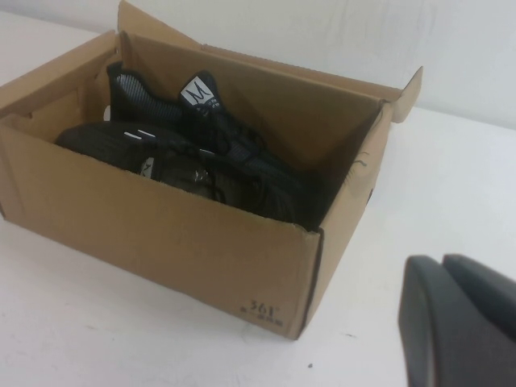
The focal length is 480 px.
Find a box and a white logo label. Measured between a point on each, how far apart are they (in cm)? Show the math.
Box: at (264, 270), depth: about 35.6 cm
White logo label: at (196, 93), depth: about 48.3 cm
Offset in the image plane: about 17.1 cm
Depth offset = 48.3 - 35.6 = 12.7 cm
Straight-line distance = sqrt(offset in the image plane^2 + depth offset^2) = sqrt(17.1^2 + 12.7^2) = 21.3 cm
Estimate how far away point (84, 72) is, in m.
0.501
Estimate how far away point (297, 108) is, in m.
0.503
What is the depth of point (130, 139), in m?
0.452
